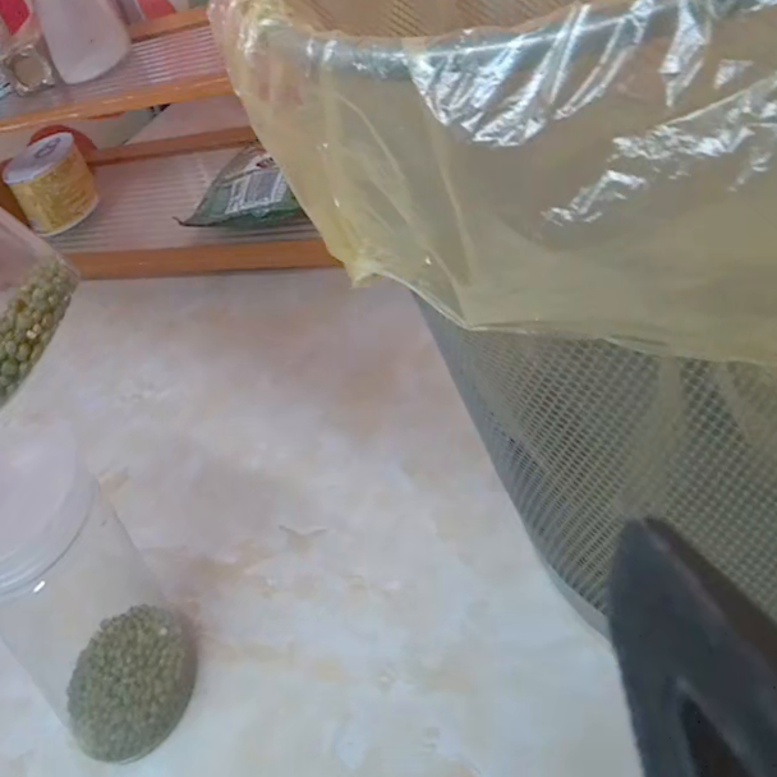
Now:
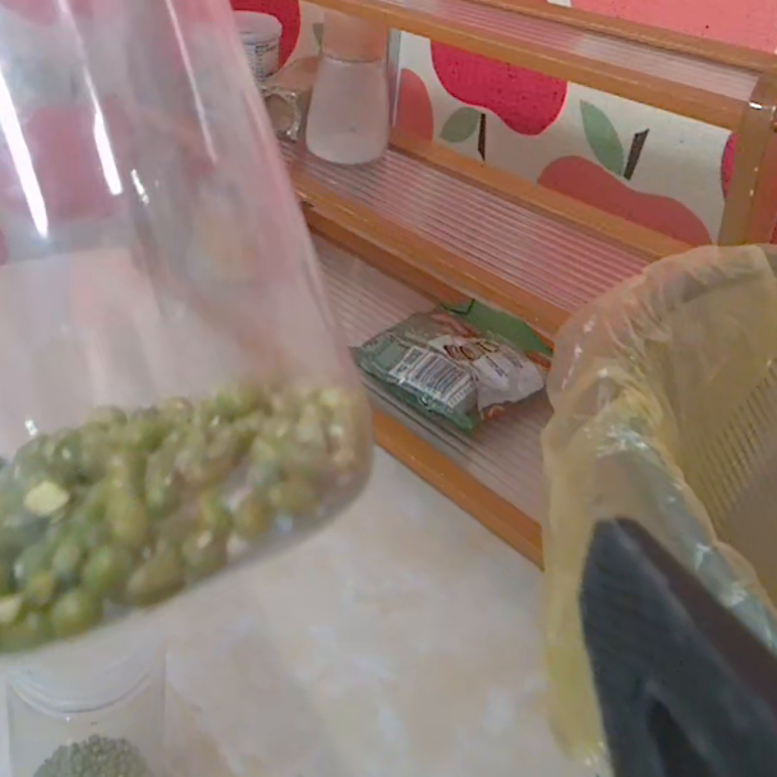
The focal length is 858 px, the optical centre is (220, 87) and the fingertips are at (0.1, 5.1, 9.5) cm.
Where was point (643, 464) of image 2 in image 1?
[282, 31]
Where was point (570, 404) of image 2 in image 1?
[227, 34]
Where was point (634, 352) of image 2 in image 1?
out of view
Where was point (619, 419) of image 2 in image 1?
[253, 19]
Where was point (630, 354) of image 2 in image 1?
out of view
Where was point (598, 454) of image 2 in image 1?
[249, 47]
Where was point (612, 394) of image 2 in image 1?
[245, 9]
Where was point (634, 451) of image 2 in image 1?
[268, 28]
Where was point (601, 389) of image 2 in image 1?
[237, 11]
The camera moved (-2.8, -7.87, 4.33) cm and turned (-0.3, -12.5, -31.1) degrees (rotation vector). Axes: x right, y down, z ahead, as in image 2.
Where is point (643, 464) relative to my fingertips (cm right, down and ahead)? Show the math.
Match in image 1: (282, 31)
Lens distortion: small, but non-square pixels can throw off triangulation
Estimated depth ≈ 21.3 cm
Right of the camera ≈ 10.5 cm
Down from the camera ≈ 8.7 cm
Offset = (right, down, depth) − fingertips = (10.5, 8.7, 21.3) − (0.1, 5.1, 9.5) = (10.4, 3.6, 11.8) cm
Between the fingers? no
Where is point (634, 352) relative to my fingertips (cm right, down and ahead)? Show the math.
Match in image 1: out of view, so can't triangulate
Estimated depth ≈ 25.1 cm
Right of the camera ≈ 12.1 cm
Down from the camera ≈ 7.2 cm
Offset = (right, down, depth) − fingertips = (12.1, 7.2, 25.1) − (0.1, 5.1, 9.5) = (12.0, 2.1, 15.6) cm
Between the fingers? no
